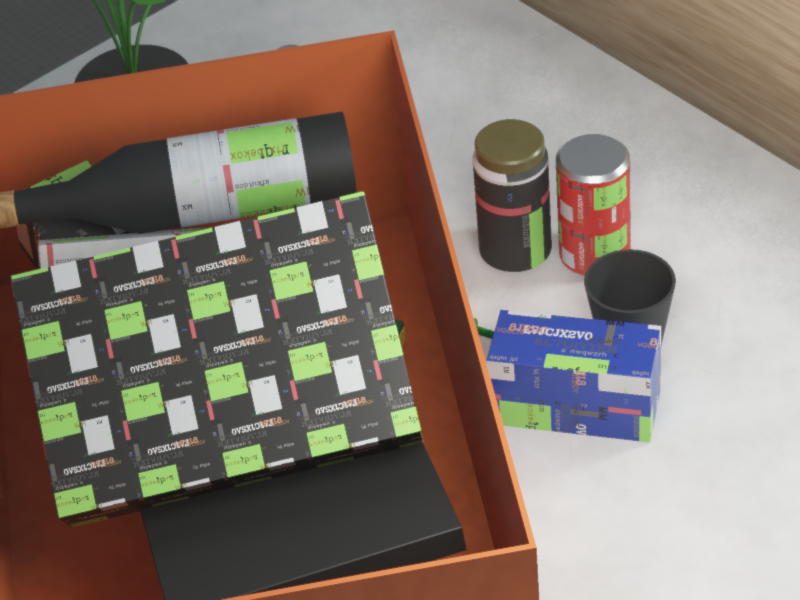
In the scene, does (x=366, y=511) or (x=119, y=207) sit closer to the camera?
(x=366, y=511)

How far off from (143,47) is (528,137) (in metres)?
0.422

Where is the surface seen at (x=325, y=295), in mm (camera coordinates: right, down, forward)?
(-57, -3, 1733)

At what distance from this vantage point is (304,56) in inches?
78.50

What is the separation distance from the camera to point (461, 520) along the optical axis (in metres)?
1.872

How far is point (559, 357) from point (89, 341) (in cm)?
40.2

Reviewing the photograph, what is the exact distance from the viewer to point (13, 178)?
2033 millimetres

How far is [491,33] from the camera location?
92.07 inches

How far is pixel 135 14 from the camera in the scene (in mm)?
3508

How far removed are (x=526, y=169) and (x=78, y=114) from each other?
15.62 inches

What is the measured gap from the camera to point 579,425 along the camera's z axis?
1925mm

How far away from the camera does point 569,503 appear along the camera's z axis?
1.880 metres

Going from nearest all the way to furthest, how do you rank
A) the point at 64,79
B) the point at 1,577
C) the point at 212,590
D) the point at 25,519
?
the point at 212,590 < the point at 1,577 < the point at 25,519 < the point at 64,79

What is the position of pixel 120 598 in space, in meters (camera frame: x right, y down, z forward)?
(-0.227, 0.242, 1.841)

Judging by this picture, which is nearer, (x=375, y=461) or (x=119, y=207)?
(x=375, y=461)

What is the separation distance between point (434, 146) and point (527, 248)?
20.9 centimetres

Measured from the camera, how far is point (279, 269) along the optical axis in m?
1.740
